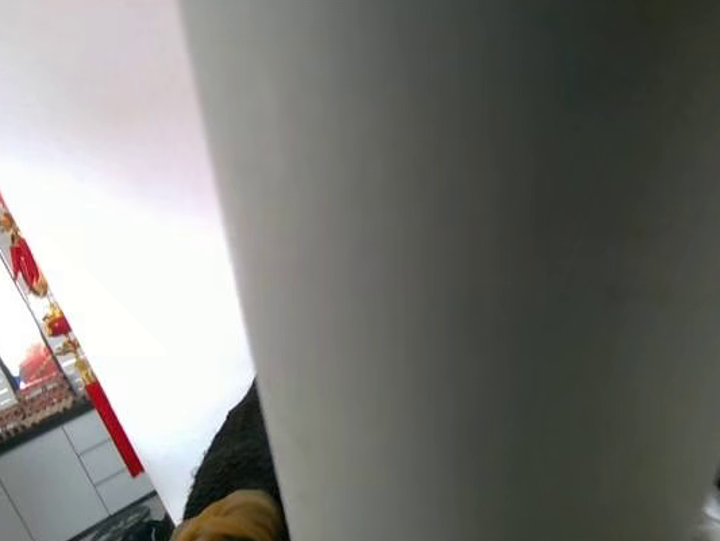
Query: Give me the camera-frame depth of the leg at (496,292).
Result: 0.048 m
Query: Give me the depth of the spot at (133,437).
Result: 1.056 m
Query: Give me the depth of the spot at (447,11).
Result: 0.041 m
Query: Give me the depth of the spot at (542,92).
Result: 0.044 m
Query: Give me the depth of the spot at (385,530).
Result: 0.061 m
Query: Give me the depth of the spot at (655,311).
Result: 0.047 m
